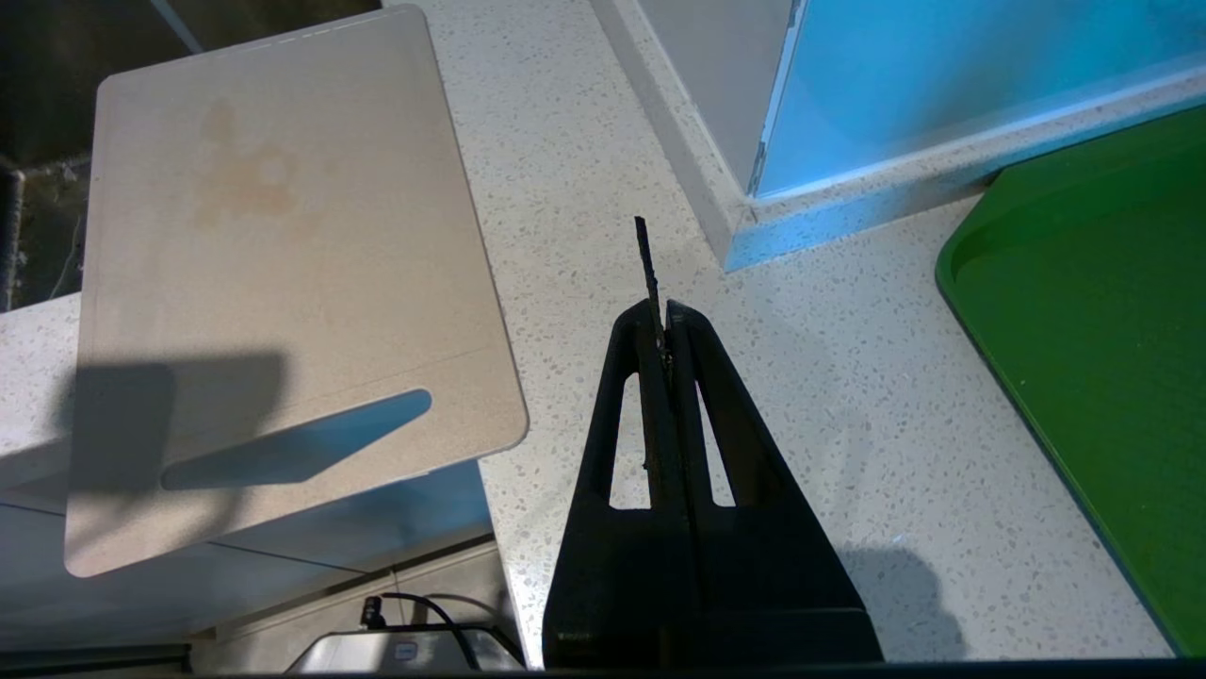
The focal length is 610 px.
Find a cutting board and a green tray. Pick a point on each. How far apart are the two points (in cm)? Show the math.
Cutting board: pixel (295, 375), depth ≈ 35.1 cm
Green tray: pixel (1074, 253), depth ≈ 37.5 cm
Offset in the image plane ≈ 48.2 cm
Depth offset = 37.5 - 35.1 = 2.4 cm
Distance = sqrt(offset in the image plane^2 + depth offset^2) = sqrt(48.2^2 + 2.4^2) = 48.3 cm
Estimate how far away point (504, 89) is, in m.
0.456
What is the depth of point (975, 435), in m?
0.324
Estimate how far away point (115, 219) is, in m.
0.402
